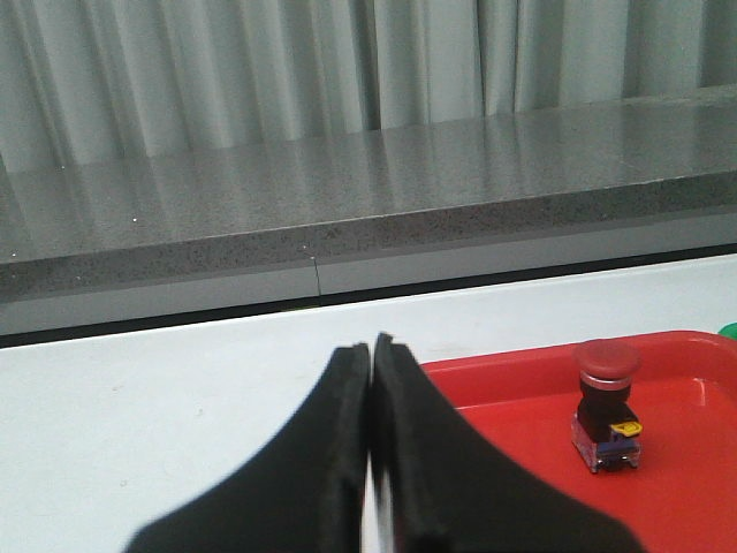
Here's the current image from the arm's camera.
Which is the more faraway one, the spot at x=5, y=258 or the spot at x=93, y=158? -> spot at x=93, y=158
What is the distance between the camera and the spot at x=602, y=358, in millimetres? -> 340
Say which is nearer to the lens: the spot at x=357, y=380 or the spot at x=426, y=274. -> spot at x=357, y=380
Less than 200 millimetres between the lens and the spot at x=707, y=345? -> no
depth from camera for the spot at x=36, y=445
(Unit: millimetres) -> 462
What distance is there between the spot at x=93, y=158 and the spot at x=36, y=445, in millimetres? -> 851
